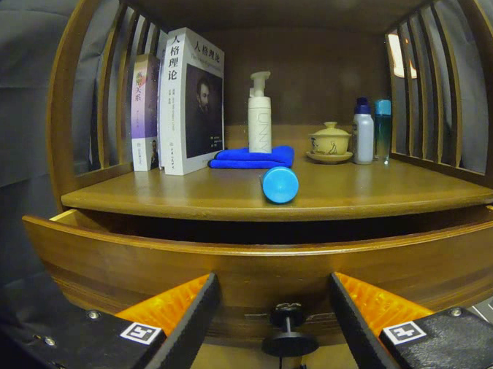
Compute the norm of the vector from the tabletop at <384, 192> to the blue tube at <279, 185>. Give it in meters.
0.125 meters
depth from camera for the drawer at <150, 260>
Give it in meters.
0.140 meters
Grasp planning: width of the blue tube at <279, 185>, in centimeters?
3.4 centimeters
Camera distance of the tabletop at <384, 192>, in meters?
0.250 meters
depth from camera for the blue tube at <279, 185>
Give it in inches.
8.5 inches
